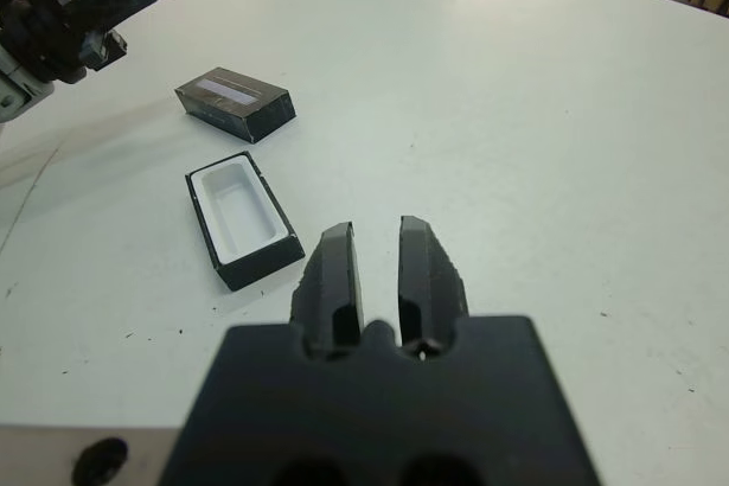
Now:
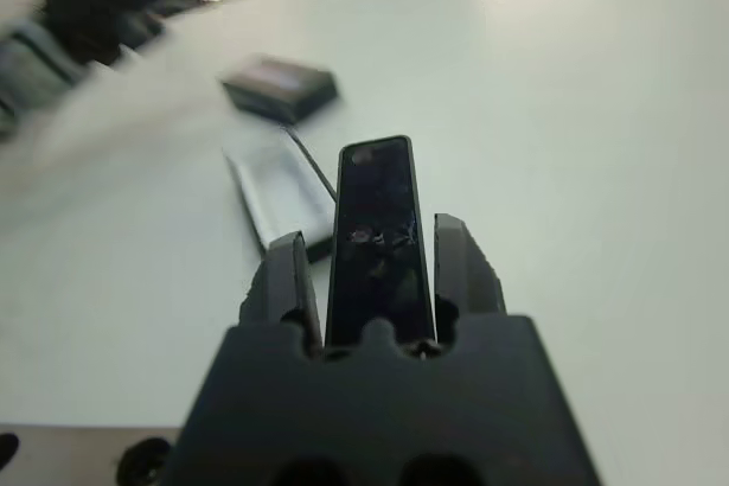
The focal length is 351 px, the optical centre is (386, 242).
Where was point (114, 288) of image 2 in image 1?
[74, 301]
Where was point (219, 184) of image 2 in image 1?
[174, 198]
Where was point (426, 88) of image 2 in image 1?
[373, 110]
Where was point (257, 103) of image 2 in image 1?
[212, 117]
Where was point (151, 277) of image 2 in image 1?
[109, 291]
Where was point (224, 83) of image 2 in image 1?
[177, 90]
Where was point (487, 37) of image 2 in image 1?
[433, 59]
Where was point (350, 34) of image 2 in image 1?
[306, 43]
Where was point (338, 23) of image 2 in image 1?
[295, 28]
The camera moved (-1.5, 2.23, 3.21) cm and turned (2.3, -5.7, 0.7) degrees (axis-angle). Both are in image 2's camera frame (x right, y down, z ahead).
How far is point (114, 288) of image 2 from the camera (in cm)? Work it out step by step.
Same point in image 1: (74, 301)
Lens distortion: small
With the camera's turn undone = (74, 301) rotated by (-2.3, 5.7, -0.7) degrees = (130, 314)
Shift in y = 314 - 288 = 26 px
Pixels from centre = 314 - 242 = 72 px
Depth = (focal length * move down - pixels from centre * move ahead) / shift = (351 * 2.23 - 72 * 3.21) / 26 = (782.73 - 231.12) / 26 = 551.61 / 26 = 21.2 cm
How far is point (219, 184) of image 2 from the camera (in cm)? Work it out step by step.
Same point in image 1: (174, 198)
Lens distortion: small
With the camera's turn undone = (174, 198) rotated by (-2.3, 5.7, -0.7) degrees = (219, 216)
Shift in y = 216 - 184 = 32 px
Pixels from centre = 216 - 242 = -26 px
Depth = (focal length * move down - pixels from centre * move ahead) / shift = (351 * 2.23 - (-26) * 3.21) / 32 = (782.73 - (-83.46)) / 32 = 866.19 / 32 = 27.1 cm
